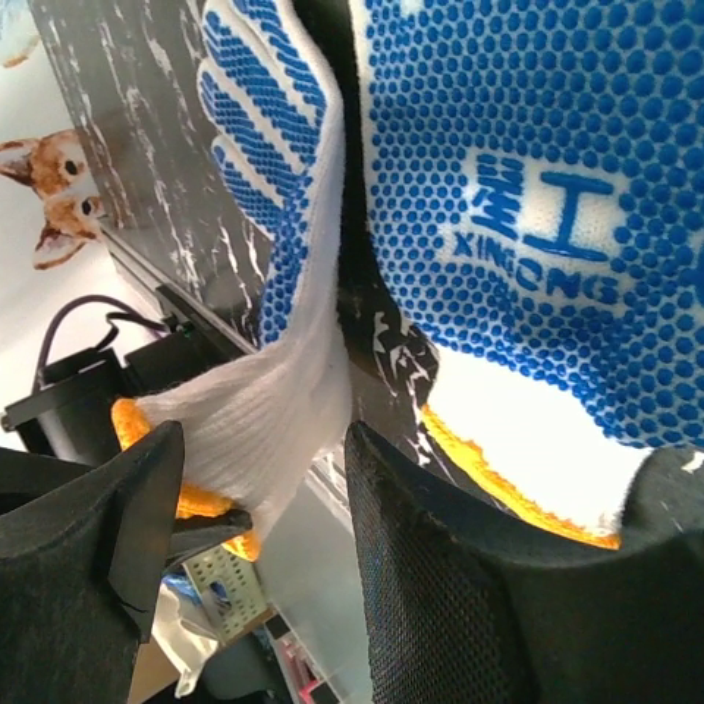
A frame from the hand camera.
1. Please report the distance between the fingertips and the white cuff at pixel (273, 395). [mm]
~15 millimetres
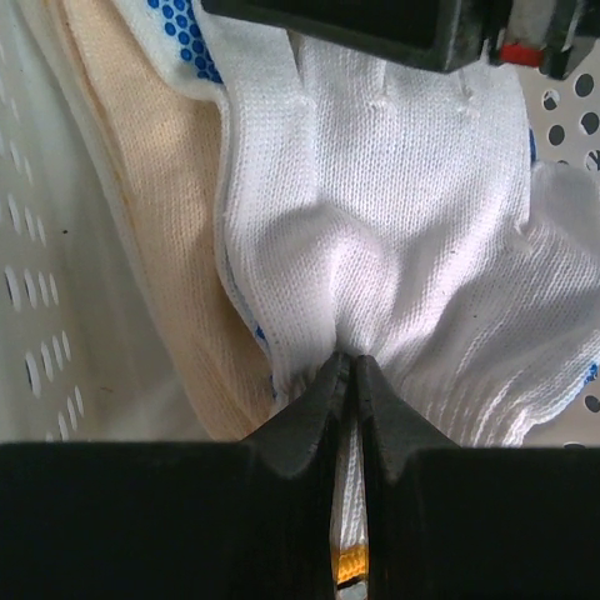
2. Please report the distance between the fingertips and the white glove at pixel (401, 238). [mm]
~41 millimetres
